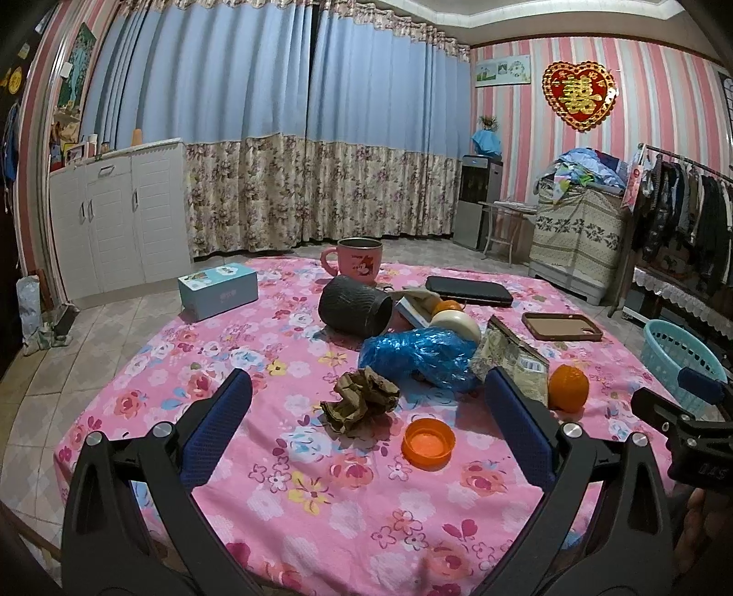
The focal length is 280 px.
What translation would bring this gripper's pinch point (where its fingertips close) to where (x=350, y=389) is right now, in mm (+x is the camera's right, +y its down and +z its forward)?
(-13, 42, 83)

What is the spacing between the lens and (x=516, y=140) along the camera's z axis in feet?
7.866

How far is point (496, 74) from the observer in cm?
229.3

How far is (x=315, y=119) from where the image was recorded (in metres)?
2.092

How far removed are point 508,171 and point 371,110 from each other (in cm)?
157.2

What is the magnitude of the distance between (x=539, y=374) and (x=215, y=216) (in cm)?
235.0

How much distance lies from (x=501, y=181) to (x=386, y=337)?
306.7 centimetres

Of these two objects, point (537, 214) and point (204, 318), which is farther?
point (537, 214)

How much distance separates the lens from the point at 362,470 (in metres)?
0.169

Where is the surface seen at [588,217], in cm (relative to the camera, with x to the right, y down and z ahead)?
(166.5, -56.3, 159.6)

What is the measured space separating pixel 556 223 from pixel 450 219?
1.421m

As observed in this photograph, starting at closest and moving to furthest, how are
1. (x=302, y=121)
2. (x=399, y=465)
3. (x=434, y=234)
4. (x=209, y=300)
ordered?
1. (x=399, y=465)
2. (x=209, y=300)
3. (x=302, y=121)
4. (x=434, y=234)

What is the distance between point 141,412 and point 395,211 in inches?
113.14

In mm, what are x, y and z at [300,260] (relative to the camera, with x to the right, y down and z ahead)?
(-142, -68, 601)

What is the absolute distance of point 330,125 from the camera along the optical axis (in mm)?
2173

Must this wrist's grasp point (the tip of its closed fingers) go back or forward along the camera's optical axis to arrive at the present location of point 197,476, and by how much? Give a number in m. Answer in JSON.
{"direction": "back", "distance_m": 0.073}

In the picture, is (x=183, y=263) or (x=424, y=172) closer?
(x=183, y=263)

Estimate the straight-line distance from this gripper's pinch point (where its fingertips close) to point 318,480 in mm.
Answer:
101

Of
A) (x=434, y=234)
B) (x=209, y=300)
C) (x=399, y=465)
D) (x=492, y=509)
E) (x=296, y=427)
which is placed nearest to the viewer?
(x=492, y=509)

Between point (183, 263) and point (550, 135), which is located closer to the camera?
point (183, 263)

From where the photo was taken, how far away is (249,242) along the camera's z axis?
223.1cm

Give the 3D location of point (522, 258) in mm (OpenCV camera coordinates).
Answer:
(1555, -332, 2525)

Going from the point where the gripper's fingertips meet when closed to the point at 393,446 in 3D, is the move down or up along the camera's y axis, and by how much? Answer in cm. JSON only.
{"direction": "down", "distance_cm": 8.3}

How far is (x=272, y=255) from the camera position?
7.374 ft

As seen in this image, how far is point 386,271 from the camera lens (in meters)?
0.562

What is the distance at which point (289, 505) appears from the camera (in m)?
0.137

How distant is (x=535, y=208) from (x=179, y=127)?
3.010 metres
